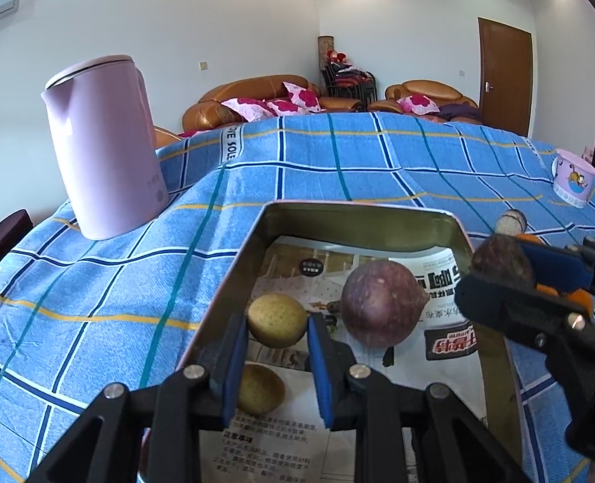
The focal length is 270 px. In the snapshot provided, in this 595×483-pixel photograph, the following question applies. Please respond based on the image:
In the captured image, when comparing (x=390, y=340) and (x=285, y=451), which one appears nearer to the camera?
(x=285, y=451)

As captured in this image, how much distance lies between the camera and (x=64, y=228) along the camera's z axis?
0.879 ft

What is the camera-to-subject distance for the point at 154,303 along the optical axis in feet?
0.589

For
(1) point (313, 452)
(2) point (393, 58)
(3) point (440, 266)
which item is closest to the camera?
(1) point (313, 452)

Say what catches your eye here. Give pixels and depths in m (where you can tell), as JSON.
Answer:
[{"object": "small patterned cup", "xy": [574, 178]}, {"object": "purple passion fruit", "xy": [381, 303], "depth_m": 0.125}, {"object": "dark brown round fruit", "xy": [501, 261], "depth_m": 0.078}, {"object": "pink metal tin", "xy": [355, 214], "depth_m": 0.200}, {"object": "small yellow-green fruit", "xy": [277, 320], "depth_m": 0.109}, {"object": "pink kettle", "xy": [103, 143], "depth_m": 0.221}]

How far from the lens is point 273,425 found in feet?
0.368

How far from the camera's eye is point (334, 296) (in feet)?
0.601

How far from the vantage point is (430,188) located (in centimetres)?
30.6

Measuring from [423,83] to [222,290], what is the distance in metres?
4.105

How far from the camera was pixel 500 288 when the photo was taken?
0.227ft

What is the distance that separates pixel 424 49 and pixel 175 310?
4.460 metres

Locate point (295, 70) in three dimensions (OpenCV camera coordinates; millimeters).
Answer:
(21, -2451, 3265)

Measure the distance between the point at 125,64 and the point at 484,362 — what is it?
41.6 cm

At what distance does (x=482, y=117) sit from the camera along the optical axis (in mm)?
2931

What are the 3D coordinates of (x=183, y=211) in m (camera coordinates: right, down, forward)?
(-0.128, -0.035, 0.281)

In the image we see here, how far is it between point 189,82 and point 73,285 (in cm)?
259.6

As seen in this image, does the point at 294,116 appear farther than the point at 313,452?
Yes

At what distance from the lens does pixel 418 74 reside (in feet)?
10.362
